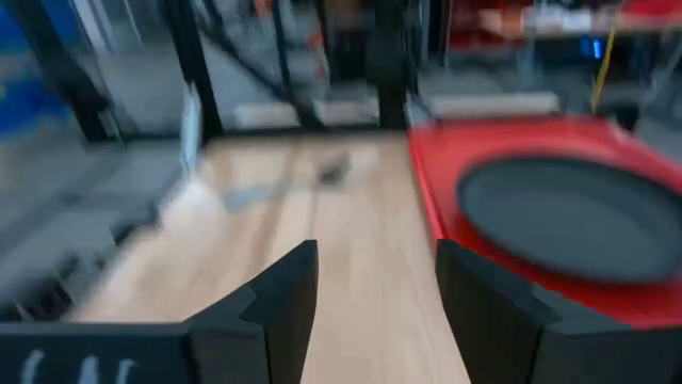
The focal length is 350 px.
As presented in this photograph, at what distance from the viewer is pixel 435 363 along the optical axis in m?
0.27

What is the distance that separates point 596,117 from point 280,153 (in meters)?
0.56

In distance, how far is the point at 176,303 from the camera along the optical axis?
334mm

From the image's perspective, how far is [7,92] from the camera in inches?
93.41

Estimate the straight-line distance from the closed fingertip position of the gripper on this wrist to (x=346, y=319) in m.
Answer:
0.22

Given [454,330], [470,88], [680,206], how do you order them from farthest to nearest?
1. [470,88]
2. [680,206]
3. [454,330]

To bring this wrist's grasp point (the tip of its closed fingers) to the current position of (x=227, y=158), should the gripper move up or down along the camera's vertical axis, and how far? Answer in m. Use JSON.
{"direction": "up", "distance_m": 0.079}

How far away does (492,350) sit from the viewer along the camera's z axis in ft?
0.24

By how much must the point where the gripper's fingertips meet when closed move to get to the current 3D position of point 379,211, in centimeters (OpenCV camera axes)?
(3.8, 0.6, 33.1)

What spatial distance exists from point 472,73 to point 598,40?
3.680 ft

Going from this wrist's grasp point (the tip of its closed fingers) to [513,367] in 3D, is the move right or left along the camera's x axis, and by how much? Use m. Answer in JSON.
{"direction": "right", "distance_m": 0.022}

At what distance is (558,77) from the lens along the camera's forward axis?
2.71m

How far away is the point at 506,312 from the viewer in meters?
0.07

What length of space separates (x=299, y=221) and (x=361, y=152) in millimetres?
208

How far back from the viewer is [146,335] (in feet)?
0.11

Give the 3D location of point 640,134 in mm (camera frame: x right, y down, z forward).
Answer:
(1955, -378, 2223)

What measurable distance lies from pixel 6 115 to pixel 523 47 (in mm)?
3637

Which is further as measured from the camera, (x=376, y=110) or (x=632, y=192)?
(x=376, y=110)

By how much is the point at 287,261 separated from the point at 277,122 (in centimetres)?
61.9

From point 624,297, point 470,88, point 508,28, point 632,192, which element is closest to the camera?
point 624,297

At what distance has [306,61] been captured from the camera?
2458mm

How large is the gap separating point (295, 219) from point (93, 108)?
0.50 meters

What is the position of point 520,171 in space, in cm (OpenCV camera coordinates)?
(24.1, -2.9, 46.1)

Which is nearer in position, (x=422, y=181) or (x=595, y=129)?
(x=422, y=181)

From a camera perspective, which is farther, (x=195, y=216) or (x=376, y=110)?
(x=376, y=110)

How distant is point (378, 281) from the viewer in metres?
0.34

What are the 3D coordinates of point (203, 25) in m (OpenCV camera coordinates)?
(-0.224, -0.270, 0.550)
